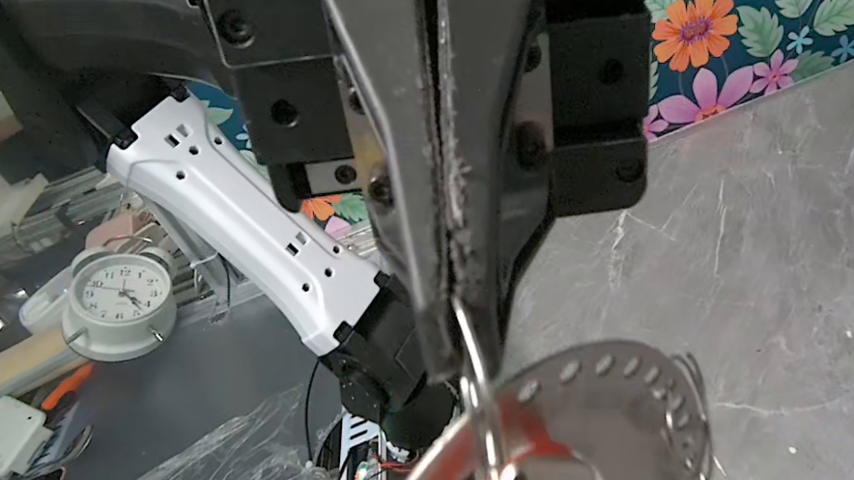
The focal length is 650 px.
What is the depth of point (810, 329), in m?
0.520
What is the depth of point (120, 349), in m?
0.730
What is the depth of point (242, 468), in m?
0.590
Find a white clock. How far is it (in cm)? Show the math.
Pixel: (121, 296)
Edge pixels: (118, 252), (118, 360)
Span in the image = 360 - 252 = 108 px
Real span ≈ 12.0 cm
Distance from the camera = focal length · real span / span in the image = 650 · 12.0 / 108 = 72.2 cm
